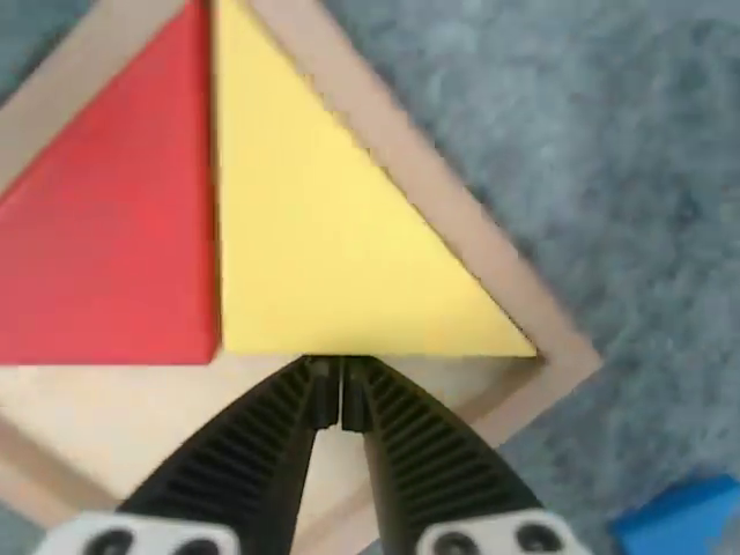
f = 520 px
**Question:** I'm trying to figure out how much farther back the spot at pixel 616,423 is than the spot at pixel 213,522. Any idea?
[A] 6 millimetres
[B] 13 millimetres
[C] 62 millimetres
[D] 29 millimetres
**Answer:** C

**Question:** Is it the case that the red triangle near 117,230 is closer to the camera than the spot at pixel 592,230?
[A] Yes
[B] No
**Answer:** A

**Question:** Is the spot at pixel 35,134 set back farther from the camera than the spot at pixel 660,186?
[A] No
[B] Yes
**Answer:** A

